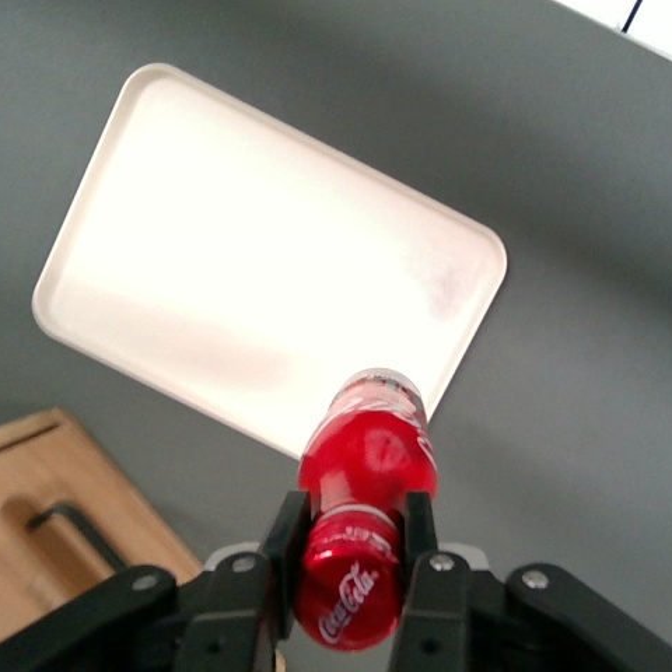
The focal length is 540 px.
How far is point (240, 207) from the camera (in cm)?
49.4
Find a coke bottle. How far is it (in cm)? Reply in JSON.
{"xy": [368, 454], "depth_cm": 17.0}
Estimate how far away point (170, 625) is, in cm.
8.2
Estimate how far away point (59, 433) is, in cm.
48.3
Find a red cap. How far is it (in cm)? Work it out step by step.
Position in the image: (350, 595)
Opposite edges: (301, 578), (401, 578)
Apparent size = 401 - 301 = 100 px
True size ≈ 2.3 cm
Distance from the camera = focal length * true size / apparent size = 540 * 2.3 / 100 = 12.4 cm
